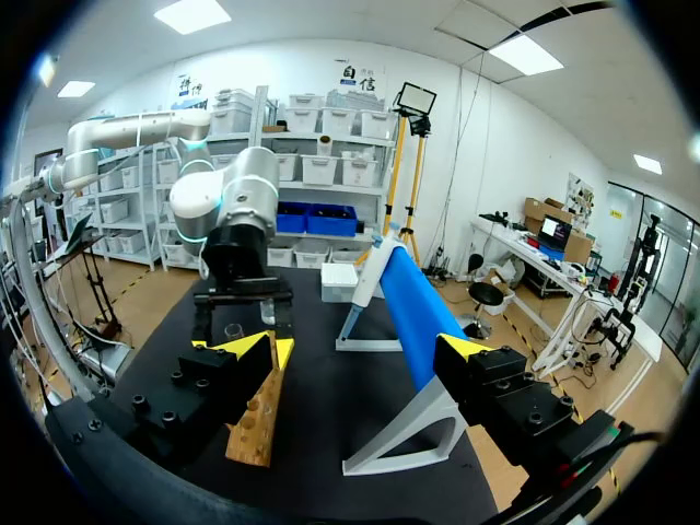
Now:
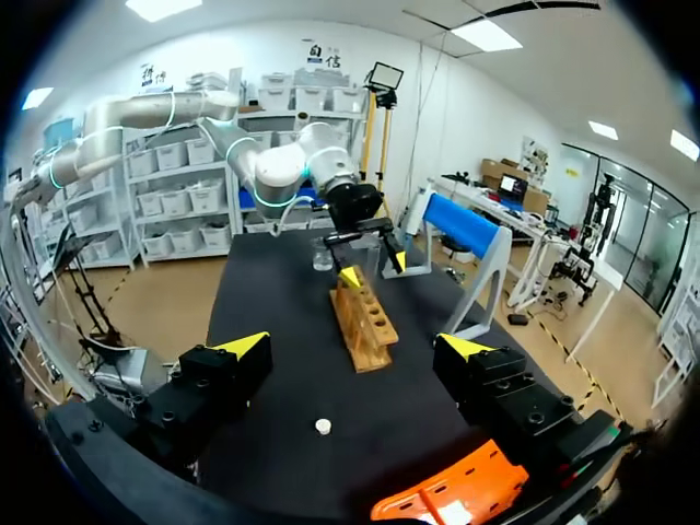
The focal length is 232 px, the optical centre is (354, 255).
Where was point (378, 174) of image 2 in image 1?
[409, 209]
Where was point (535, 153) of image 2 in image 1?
[580, 193]
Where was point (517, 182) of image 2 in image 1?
[560, 225]
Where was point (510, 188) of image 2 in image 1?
[551, 232]
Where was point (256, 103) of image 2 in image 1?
[284, 123]
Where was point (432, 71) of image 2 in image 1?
[472, 97]
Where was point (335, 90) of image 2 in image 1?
[363, 113]
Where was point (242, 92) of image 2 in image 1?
[272, 111]
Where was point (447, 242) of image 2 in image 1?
[474, 291]
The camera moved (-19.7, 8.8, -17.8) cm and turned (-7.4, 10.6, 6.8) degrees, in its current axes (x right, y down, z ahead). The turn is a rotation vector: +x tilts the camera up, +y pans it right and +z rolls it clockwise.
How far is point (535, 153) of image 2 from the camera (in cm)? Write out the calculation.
In image 1: (580, 193)
Lens distortion: too large to triangulate
Depth by eye ~ 318.2 cm
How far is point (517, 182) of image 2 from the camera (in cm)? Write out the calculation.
In image 1: (560, 225)
Lens distortion: too large to triangulate
Depth by eye ~ 181.1 cm
